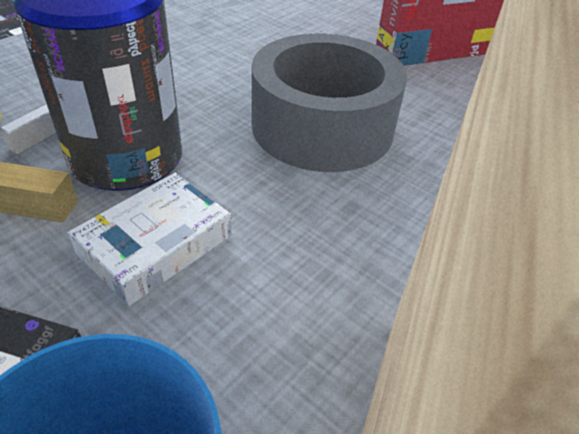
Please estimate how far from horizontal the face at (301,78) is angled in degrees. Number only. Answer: 90
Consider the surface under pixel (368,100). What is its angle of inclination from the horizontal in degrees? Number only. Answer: 0
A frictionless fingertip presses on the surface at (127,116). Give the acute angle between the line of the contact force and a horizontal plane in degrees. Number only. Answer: 0
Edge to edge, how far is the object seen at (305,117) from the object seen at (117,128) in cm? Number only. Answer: 5.2
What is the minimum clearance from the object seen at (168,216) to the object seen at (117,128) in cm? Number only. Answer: 1.5
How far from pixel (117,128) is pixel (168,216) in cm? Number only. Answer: 5.7
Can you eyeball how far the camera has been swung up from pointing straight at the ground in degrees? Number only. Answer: 45
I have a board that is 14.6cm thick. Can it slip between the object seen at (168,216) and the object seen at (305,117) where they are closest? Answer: No
